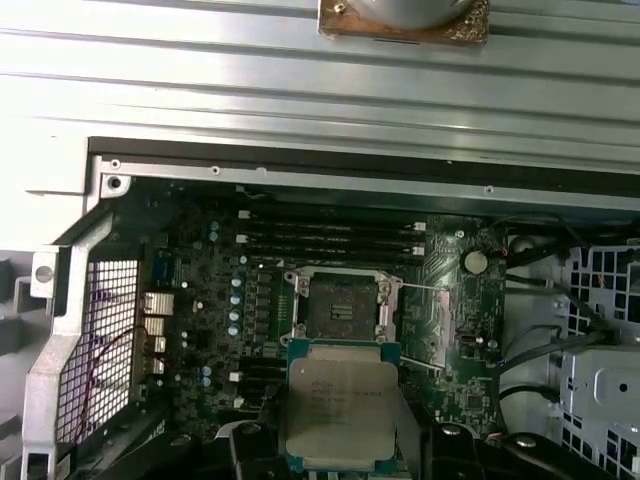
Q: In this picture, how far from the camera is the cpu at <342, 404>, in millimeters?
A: Roughly 153mm from the viewpoint.
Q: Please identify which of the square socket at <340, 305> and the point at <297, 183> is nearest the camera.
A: Closer: the point at <297, 183>
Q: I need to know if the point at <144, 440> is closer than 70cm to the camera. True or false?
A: true
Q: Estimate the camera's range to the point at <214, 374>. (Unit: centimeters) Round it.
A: That's 34cm.
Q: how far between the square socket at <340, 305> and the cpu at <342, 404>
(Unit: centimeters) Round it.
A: It's about 19cm.
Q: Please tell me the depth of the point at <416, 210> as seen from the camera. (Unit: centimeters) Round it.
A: I'd say 34cm.
